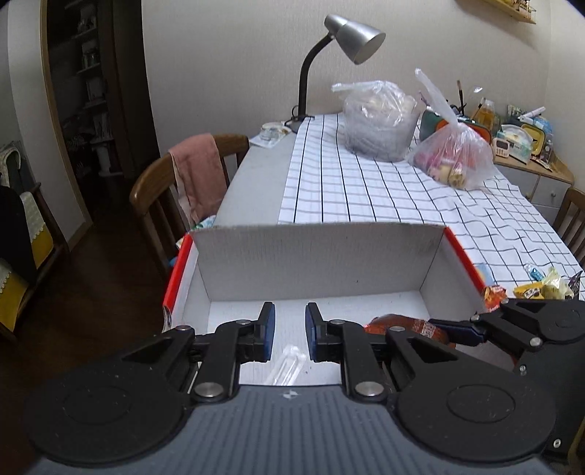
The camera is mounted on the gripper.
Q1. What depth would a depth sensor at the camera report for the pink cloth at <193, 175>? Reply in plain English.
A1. Along the camera's viewing axis, the pink cloth at <193, 175> is 719mm out.

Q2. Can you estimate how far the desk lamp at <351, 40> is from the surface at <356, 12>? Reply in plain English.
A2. The segment joining the surface at <356, 12> and the desk lamp at <351, 40> has a length of 317mm.

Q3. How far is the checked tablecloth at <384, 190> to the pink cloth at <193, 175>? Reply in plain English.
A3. The distance of the checked tablecloth at <384, 190> from the pink cloth at <193, 175> is about 504mm.

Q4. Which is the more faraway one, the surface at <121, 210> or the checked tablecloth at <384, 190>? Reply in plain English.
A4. Of the surface at <121, 210> and the checked tablecloth at <384, 190>, the one with the larger depth is the surface at <121, 210>.

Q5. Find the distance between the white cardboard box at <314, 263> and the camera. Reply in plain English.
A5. The distance between the lens and the white cardboard box at <314, 263> is 296mm.

